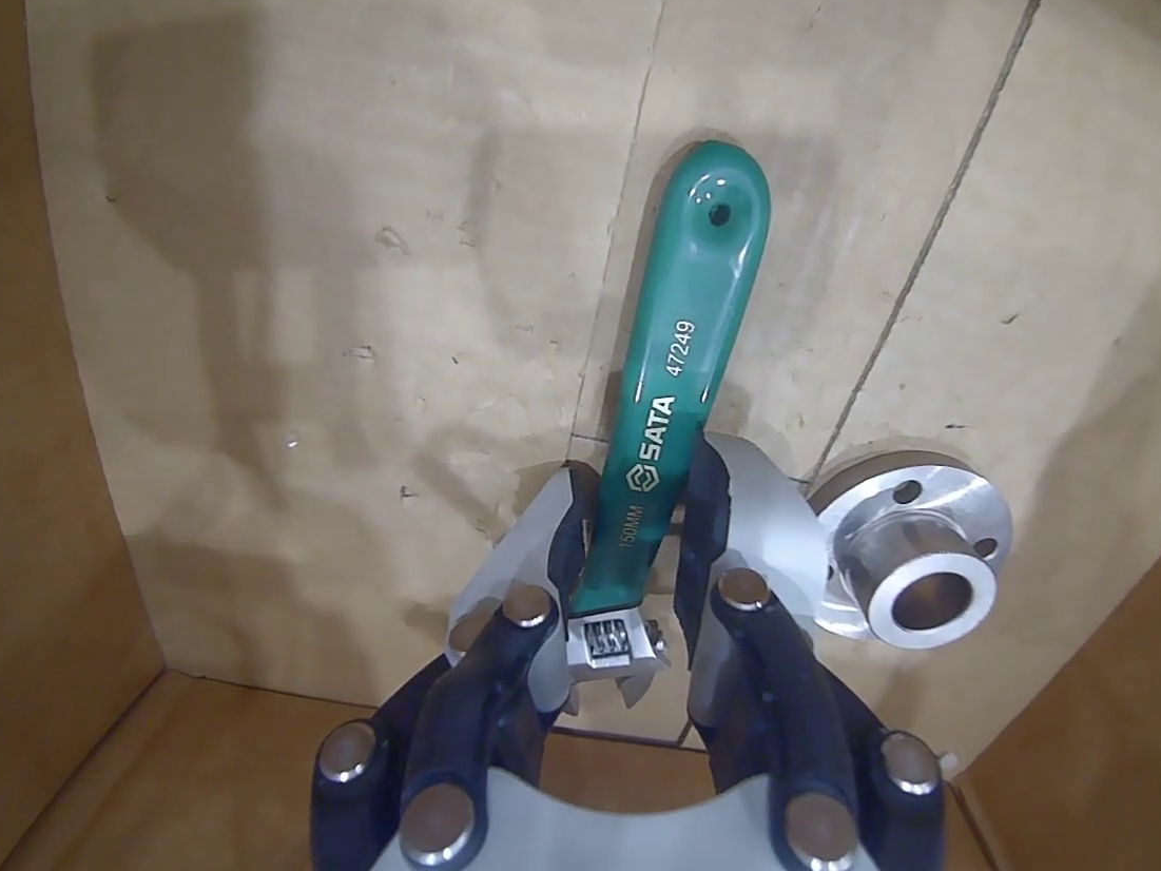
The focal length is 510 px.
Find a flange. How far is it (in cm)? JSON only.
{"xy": [916, 528], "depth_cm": 11.7}
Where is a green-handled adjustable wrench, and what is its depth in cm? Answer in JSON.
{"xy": [710, 231], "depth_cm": 9.0}
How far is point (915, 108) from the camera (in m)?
0.087
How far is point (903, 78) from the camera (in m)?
0.084
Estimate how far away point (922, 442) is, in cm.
12.1
